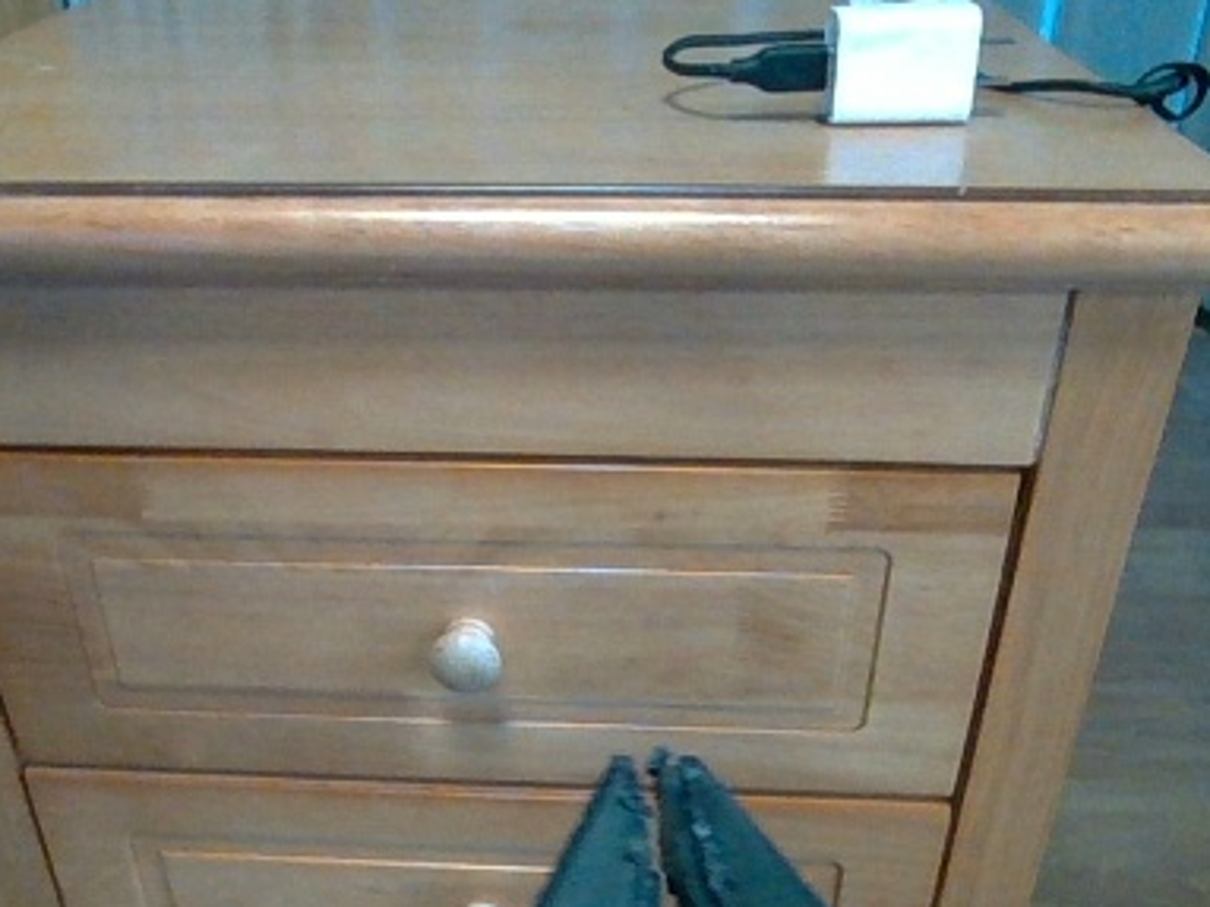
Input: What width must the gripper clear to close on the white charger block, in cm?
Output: 4.9
